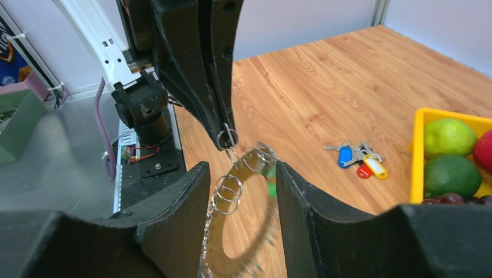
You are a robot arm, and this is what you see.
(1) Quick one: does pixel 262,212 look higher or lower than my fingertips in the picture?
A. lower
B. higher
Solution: A. lower
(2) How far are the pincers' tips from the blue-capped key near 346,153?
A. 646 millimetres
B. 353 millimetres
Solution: B. 353 millimetres
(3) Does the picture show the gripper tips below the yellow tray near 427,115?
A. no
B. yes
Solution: B. yes
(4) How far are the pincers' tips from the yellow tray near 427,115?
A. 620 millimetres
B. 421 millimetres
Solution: B. 421 millimetres
